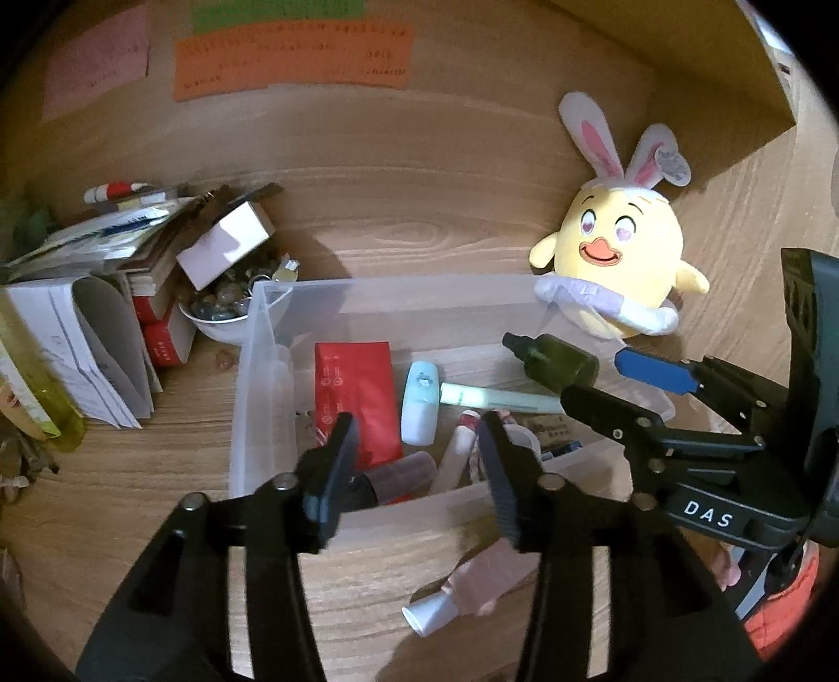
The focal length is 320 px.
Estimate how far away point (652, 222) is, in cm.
24.5
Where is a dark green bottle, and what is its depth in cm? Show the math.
Location: (555, 363)
Edges: (538, 382), (558, 338)
Size in the image = sqrt((558 - 538)**2 + (382 - 338)**2) = 48 px
Physical size ~ 3.9 cm
Depth = focal length * physical size / size in the image = 320 * 3.9 / 48 = 26.0 cm
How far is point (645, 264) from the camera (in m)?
0.253
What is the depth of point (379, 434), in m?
0.201
